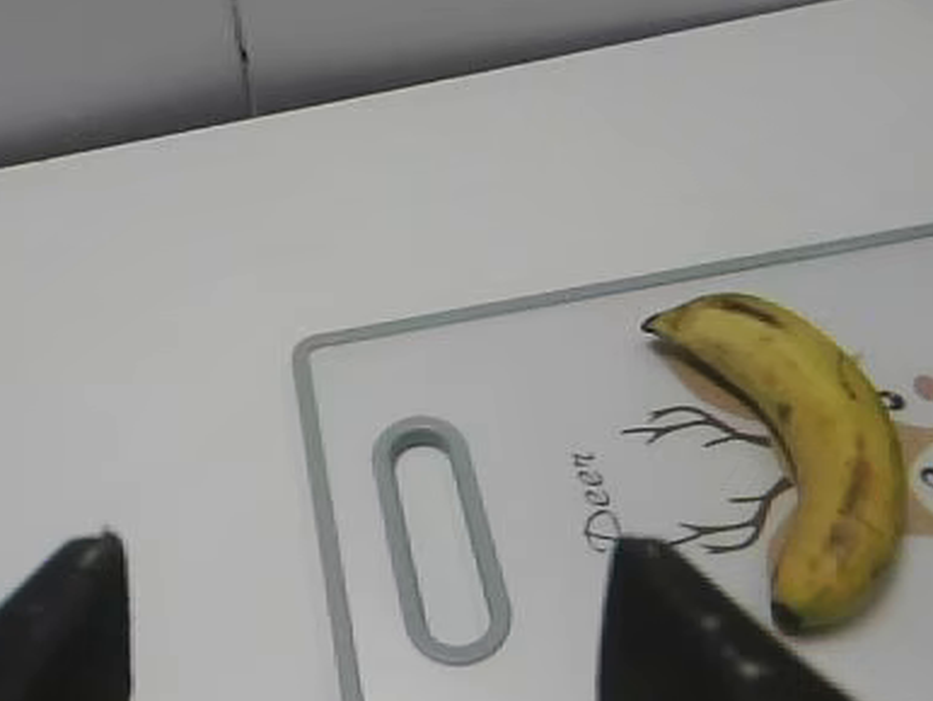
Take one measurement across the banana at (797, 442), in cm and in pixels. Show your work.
Real size: about 13.3 cm
Edges: (729, 292), (869, 600)
Size in the image = sqrt((869 - 729)^2 + (600 - 292)^2) = 338 px
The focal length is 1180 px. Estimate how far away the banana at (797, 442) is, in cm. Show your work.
Distance from the camera = focal length * real size / size in the image = 1180 * 13.3 / 338 = 46.4 cm
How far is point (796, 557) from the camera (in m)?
0.412
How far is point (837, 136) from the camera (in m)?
0.591
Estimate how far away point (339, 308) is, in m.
0.555
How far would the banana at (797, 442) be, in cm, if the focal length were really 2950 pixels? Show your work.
Distance from the camera = focal length * real size / size in the image = 2950 * 13.3 / 338 = 116.1 cm
